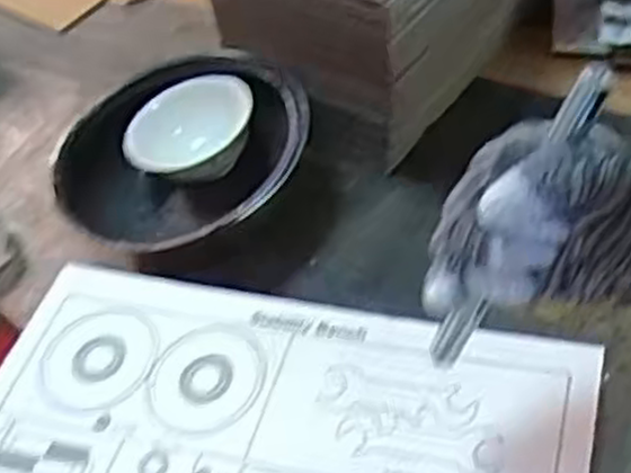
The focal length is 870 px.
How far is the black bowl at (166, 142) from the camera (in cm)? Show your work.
Endpoints: (58, 208), (307, 96)
Physical span ≈ 27.4 cm
Span in the image = sqrt((307 - 58)^2 + (208 - 96)^2) = 273 px
Depth = focal length * physical span / span in the image = 870 * 27.4 / 273 = 87.3 cm
